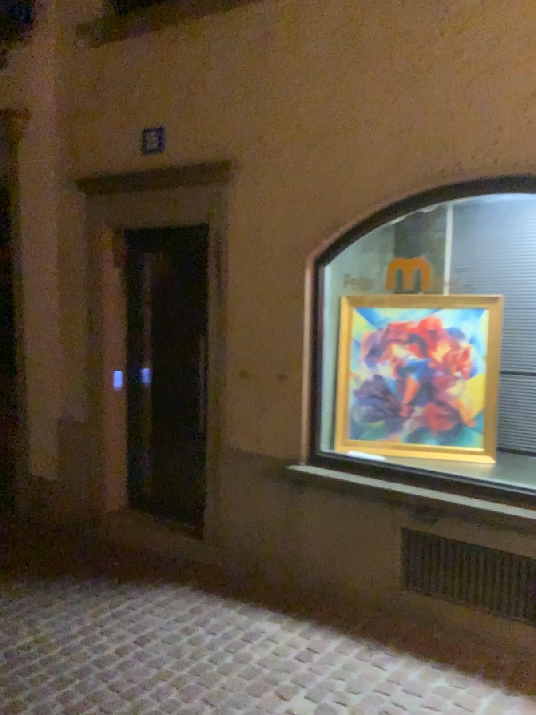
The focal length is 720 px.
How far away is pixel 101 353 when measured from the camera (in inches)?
191

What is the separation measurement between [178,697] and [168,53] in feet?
11.4

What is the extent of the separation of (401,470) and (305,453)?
0.55 meters

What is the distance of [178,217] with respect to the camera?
4337 millimetres

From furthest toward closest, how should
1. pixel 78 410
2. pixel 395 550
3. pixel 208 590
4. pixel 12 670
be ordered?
1. pixel 78 410
2. pixel 208 590
3. pixel 395 550
4. pixel 12 670

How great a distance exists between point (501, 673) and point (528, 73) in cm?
255

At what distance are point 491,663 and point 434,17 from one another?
290 cm

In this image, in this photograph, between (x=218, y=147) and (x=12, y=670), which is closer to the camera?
(x=12, y=670)

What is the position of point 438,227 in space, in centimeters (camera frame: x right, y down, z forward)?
(98, -75, 411)

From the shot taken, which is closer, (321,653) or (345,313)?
(321,653)

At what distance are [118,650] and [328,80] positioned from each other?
295 cm

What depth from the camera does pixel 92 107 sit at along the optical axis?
15.9 feet

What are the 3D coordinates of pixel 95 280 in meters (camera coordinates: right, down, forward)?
(-1.16, -0.52, 4.84)

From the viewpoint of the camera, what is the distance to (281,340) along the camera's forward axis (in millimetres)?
3916

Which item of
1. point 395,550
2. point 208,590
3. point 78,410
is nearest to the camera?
point 395,550

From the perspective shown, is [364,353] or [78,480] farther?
[78,480]

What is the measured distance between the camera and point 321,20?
144 inches

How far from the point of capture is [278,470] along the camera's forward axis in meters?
3.97

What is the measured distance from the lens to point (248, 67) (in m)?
3.95

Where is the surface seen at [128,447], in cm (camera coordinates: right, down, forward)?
(-96, 62, 498)

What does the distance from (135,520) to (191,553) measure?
0.69 m

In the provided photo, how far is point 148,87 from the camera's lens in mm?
4409

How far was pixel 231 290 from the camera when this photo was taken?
4.11m
